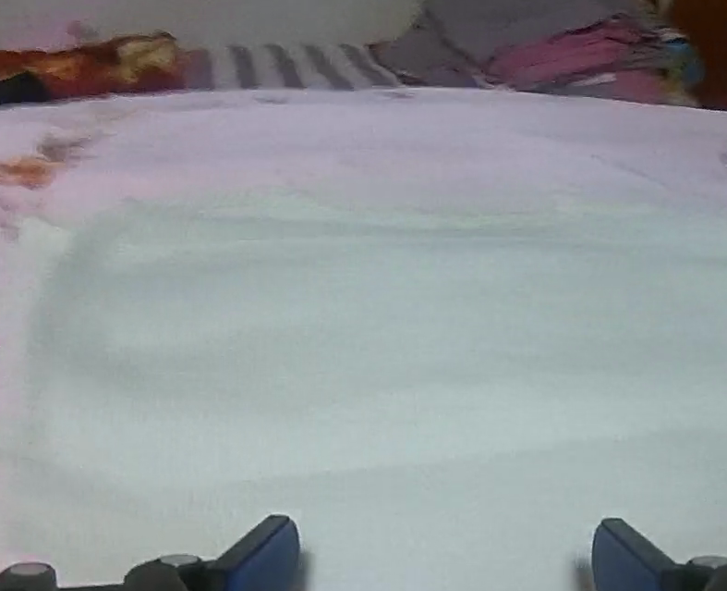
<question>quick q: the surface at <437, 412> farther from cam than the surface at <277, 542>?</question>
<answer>yes</answer>
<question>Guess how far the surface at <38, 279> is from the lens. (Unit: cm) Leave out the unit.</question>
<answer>25.7</answer>
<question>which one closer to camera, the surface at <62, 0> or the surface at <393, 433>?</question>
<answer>surface at <393, 433></answer>
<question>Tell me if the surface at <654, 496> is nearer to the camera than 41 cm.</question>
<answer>yes</answer>
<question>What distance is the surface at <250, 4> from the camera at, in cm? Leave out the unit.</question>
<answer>180.2</answer>
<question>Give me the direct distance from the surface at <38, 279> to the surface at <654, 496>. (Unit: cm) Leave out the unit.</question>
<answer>24.0</answer>
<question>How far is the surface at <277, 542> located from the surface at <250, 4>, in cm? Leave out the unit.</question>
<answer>191.0</answer>
